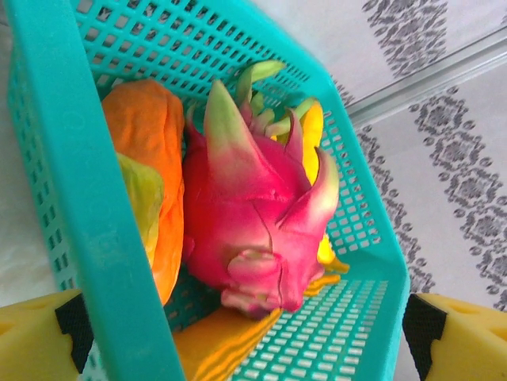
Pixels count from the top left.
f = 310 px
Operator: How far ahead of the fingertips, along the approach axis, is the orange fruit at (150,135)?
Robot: ~0.096 metres
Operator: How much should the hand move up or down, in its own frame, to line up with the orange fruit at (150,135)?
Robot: up by 0.026 metres
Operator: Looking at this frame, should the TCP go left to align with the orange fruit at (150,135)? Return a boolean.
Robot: true
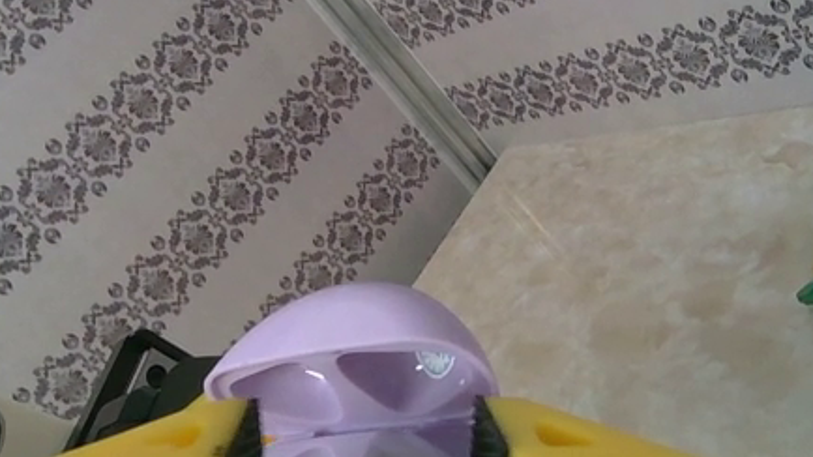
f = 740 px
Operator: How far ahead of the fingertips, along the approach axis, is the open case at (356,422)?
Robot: ~0.015 metres
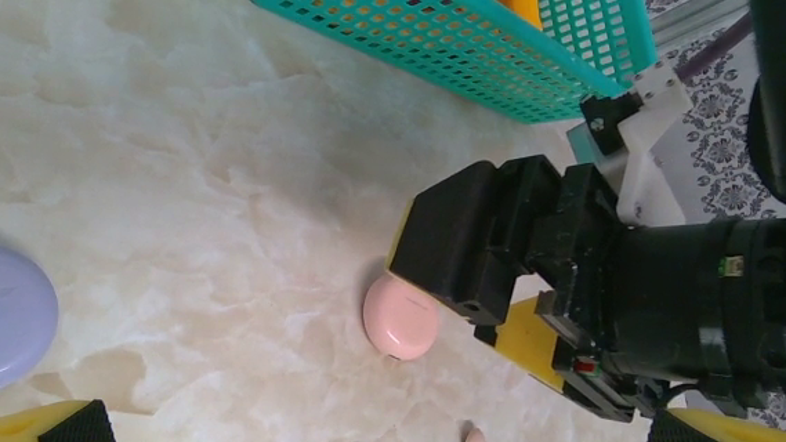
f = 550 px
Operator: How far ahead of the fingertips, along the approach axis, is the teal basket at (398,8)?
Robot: ~0.242 metres
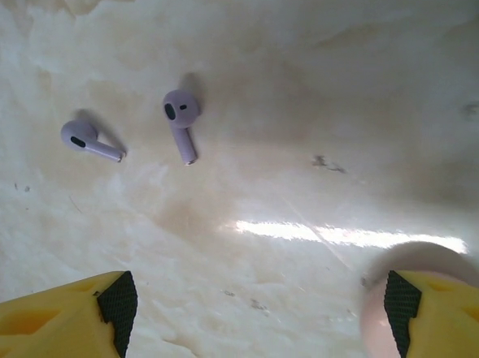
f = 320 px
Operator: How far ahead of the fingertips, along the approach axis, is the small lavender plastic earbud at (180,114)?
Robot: ~0.054 metres
